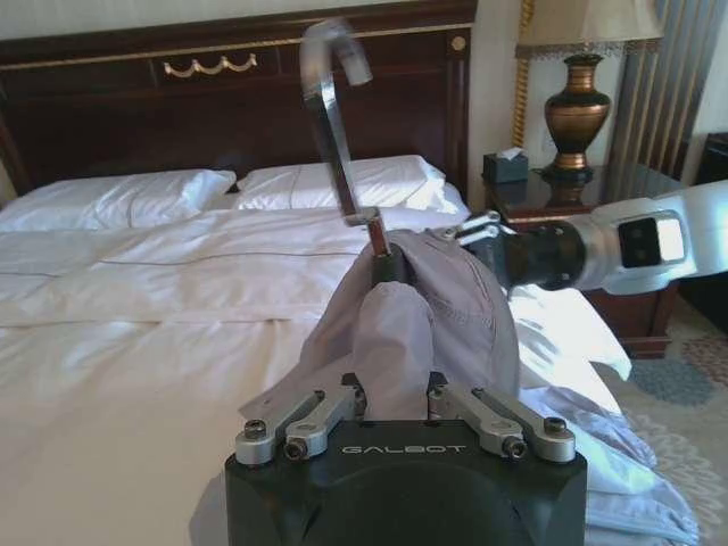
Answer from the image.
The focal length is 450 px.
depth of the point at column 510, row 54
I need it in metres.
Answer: Roughly 1.652 metres from the viewpoint.
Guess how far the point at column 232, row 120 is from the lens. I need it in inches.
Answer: Somewhere near 69.1 inches.
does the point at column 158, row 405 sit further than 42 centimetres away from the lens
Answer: yes
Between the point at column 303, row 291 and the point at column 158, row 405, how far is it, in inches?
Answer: 13.2 inches or so.
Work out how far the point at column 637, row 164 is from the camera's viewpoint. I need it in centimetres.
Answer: Estimated at 170.3 centimetres.
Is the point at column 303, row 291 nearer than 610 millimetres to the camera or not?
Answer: no
